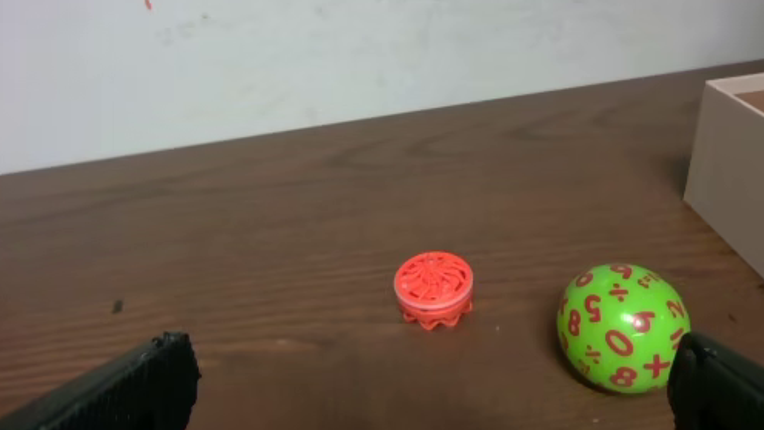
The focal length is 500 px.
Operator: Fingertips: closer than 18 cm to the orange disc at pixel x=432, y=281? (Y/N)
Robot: N
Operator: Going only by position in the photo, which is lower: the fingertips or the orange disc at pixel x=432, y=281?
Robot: the fingertips
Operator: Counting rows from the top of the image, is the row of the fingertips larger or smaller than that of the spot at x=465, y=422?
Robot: smaller
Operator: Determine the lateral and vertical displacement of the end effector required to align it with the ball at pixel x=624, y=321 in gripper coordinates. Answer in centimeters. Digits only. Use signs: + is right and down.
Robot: (+9.5, +9.0)
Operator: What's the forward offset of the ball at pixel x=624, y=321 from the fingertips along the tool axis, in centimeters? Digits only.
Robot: 11.2
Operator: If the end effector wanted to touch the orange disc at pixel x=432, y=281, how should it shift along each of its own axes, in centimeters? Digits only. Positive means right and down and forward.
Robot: (+0.5, +12.6, +19.0)
